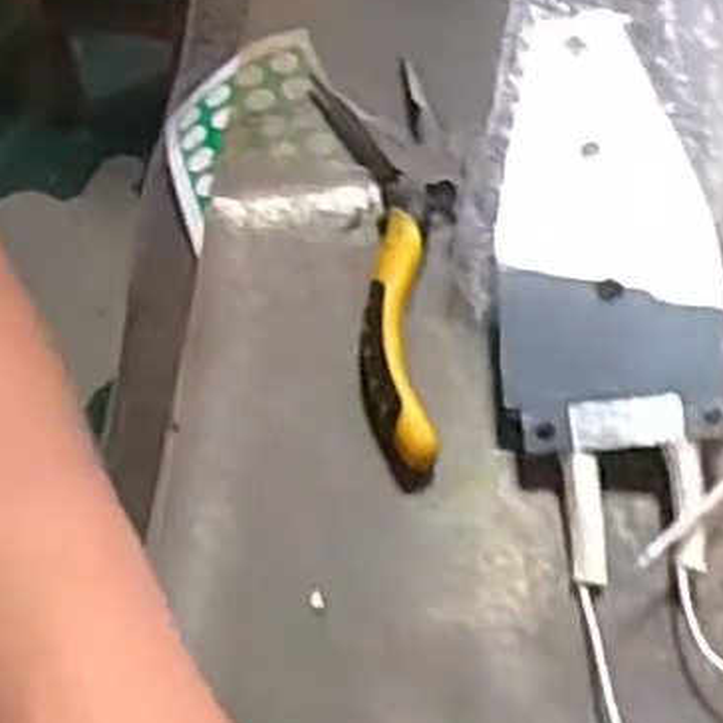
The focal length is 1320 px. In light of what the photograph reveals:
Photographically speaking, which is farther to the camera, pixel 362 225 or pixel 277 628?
pixel 362 225

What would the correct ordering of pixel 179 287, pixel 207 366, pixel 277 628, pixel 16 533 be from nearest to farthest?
pixel 16 533
pixel 277 628
pixel 207 366
pixel 179 287

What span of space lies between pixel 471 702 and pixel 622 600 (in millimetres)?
49

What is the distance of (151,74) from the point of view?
137.5 centimetres

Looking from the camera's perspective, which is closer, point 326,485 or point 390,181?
point 326,485

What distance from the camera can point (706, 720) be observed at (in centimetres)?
33.5

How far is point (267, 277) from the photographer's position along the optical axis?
40.0 cm

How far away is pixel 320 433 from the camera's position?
0.38 metres

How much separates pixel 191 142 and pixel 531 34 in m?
0.13

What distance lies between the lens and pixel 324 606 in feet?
1.16

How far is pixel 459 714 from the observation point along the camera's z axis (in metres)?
0.34

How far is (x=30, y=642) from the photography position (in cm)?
24.5

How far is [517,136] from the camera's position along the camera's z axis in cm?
39.3

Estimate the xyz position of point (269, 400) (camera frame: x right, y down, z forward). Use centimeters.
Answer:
(-2.6, 1.1, 38.2)

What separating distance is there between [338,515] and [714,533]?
0.10 metres

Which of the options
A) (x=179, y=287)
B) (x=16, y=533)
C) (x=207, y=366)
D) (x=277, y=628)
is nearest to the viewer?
(x=16, y=533)

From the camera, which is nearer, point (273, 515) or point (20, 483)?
point (20, 483)

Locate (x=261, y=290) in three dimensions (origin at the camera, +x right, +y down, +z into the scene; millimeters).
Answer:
(-30, -21, 399)

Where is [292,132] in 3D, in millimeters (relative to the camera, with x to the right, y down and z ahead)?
(-23, -77, 441)

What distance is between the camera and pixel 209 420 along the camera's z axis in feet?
1.24

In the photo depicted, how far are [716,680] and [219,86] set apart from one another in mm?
256

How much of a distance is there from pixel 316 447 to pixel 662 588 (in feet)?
0.34

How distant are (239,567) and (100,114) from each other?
3.767 ft
